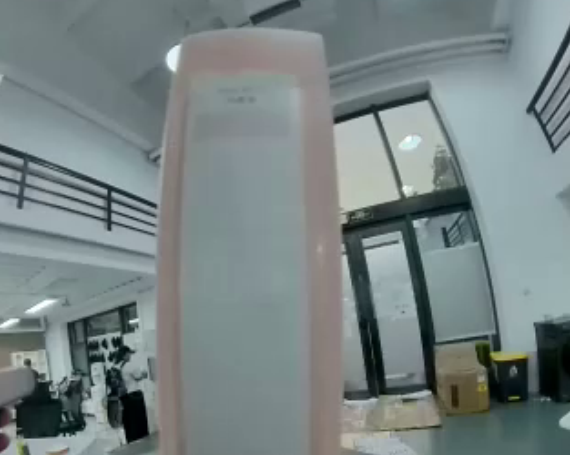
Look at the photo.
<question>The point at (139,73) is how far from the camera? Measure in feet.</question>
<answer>13.8</answer>
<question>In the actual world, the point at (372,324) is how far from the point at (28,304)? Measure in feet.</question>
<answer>18.6</answer>
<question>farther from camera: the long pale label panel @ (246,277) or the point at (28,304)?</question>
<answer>point at (28,304)</answer>
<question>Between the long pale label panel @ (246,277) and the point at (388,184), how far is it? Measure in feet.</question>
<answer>13.6</answer>
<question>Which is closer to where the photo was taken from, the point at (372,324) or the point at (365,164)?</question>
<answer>point at (372,324)</answer>
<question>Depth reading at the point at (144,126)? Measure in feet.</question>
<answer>15.3</answer>
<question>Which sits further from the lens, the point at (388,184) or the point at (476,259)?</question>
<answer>point at (388,184)</answer>
